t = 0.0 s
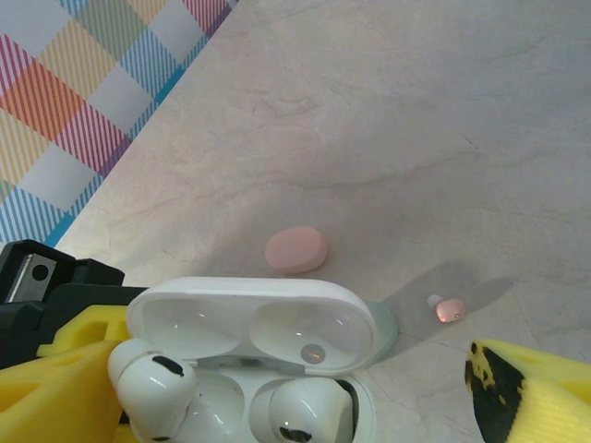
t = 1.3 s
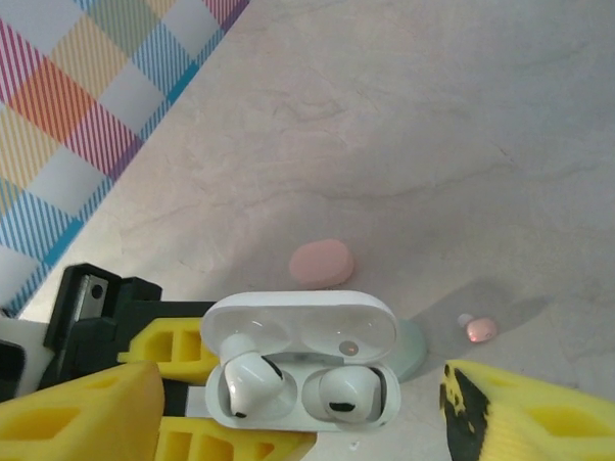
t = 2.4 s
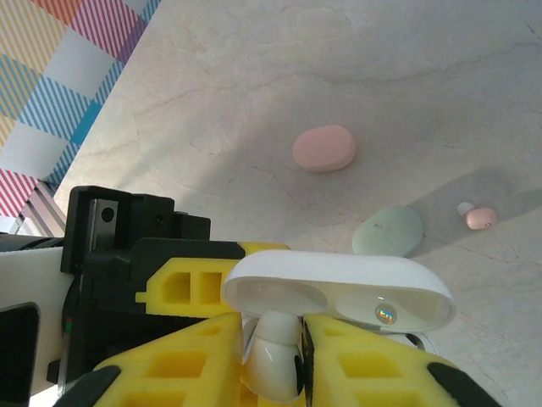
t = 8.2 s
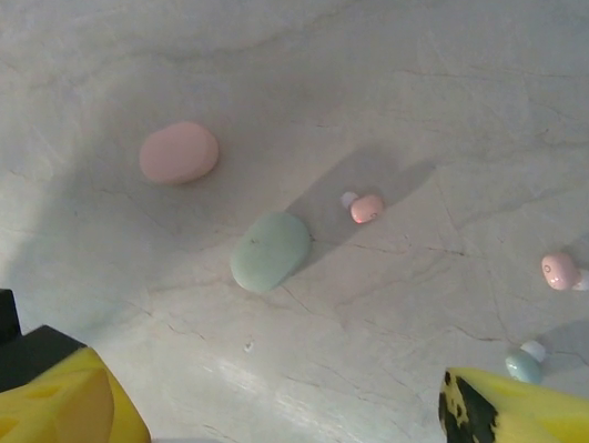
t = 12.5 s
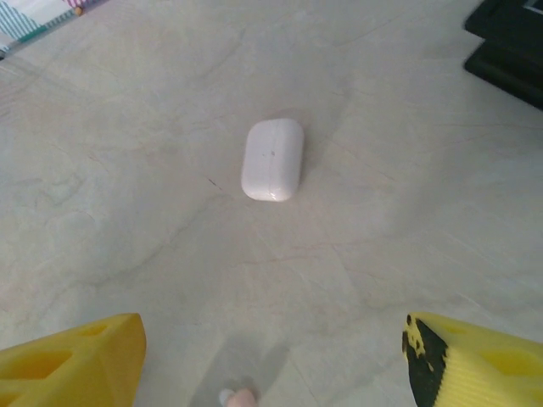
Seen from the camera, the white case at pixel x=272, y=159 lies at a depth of 23.0cm.
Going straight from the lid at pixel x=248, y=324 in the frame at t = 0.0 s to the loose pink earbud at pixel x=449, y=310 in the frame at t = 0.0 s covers 22.9cm.
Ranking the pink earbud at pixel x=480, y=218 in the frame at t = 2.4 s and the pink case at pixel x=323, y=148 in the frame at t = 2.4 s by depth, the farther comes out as the pink case.
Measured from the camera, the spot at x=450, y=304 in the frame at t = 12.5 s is 18.2cm away.
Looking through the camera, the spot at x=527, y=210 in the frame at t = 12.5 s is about 17.2cm away.
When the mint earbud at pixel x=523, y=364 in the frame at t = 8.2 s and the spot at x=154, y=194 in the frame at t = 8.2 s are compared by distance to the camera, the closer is the mint earbud at pixel x=523, y=364 in the frame at t = 8.2 s.
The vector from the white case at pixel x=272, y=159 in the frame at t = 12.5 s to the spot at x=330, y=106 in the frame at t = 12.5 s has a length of 5.8cm.
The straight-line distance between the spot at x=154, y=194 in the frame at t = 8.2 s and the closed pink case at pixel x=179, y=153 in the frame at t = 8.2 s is 5.2cm.
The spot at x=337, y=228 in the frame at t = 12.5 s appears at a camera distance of 22.1cm.
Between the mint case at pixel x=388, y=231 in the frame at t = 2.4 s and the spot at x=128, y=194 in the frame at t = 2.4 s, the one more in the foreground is the spot at x=128, y=194 in the frame at t = 2.4 s.
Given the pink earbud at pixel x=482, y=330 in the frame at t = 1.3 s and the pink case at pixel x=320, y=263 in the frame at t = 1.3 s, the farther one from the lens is the pink case.
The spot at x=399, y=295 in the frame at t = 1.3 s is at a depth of 35.0cm.
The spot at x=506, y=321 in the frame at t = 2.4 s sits 24.2cm from the camera.
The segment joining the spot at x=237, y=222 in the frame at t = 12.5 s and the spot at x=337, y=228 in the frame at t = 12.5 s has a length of 8.1cm.
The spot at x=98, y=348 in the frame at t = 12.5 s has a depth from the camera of 7.1cm.
